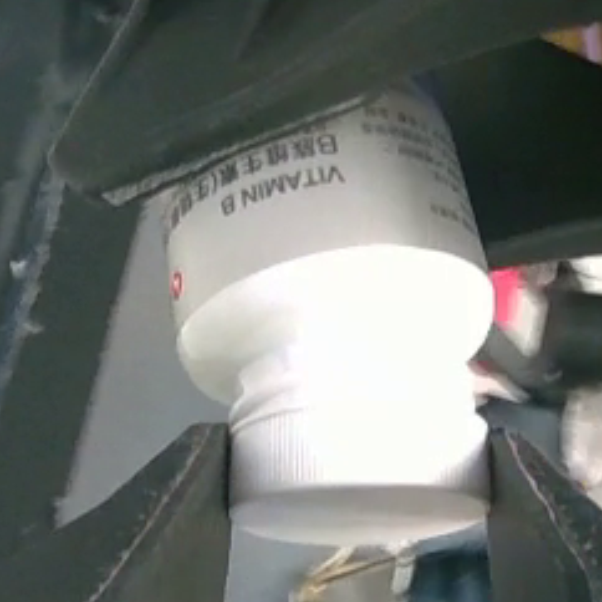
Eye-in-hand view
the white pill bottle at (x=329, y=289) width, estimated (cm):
4.8
